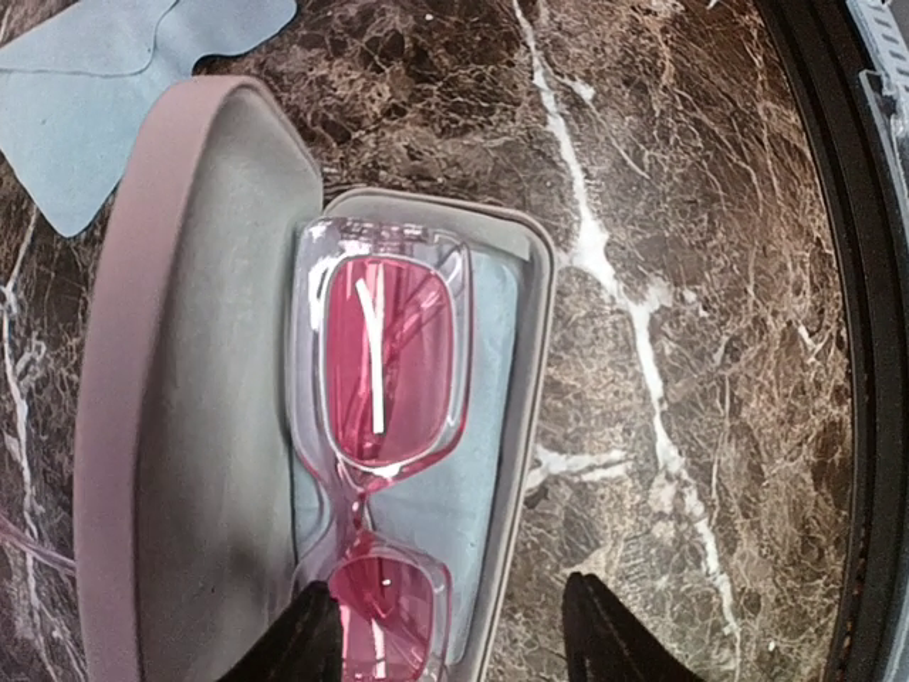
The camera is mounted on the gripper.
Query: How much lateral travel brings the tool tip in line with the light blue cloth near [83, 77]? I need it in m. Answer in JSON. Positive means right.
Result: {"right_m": -0.150}
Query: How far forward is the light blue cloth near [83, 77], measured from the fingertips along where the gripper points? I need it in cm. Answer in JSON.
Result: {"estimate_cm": 10.9}
